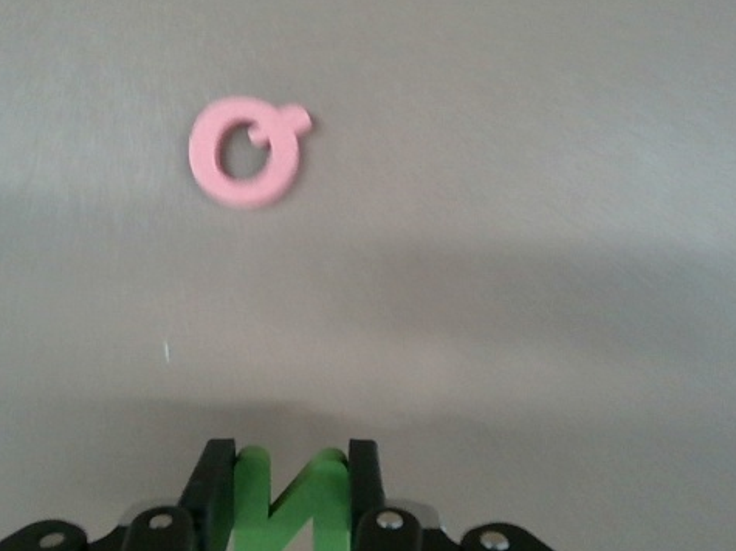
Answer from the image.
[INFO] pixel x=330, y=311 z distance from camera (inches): 7.6
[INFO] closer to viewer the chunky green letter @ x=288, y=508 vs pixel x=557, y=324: chunky green letter @ x=288, y=508
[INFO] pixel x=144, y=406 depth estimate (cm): 19.5
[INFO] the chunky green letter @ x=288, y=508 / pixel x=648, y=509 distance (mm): 126
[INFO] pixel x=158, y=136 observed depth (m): 0.186
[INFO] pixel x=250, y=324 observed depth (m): 0.193
